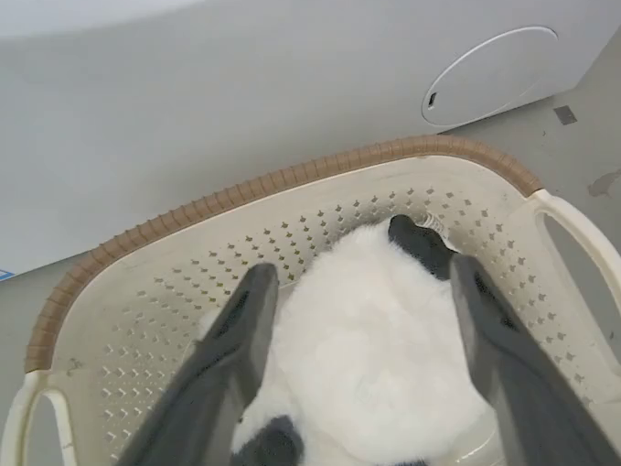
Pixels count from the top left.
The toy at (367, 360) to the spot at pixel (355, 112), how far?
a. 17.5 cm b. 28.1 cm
a. 17.5 cm
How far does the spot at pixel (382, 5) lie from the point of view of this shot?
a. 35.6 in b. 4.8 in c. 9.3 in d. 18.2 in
c. 9.3 in
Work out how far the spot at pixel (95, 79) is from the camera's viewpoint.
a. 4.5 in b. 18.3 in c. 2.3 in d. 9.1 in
d. 9.1 in
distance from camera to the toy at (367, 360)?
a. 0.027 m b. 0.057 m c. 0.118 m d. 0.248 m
d. 0.248 m
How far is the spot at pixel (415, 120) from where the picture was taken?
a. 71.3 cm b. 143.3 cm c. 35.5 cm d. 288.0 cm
c. 35.5 cm
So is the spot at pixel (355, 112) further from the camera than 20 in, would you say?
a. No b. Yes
a. No
